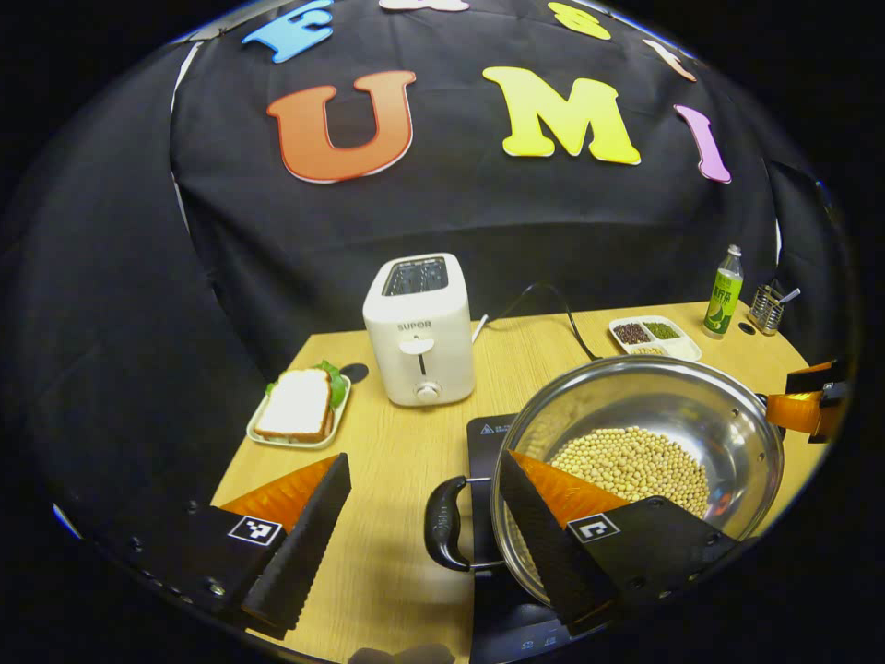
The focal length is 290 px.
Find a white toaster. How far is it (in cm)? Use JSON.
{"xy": [419, 327], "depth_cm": 30.0}
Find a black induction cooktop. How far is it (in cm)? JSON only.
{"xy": [488, 433], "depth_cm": 27.1}
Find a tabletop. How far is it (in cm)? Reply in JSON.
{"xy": [387, 461], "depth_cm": 30.0}
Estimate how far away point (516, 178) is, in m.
0.480
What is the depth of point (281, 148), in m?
0.417
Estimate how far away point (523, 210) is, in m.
0.515
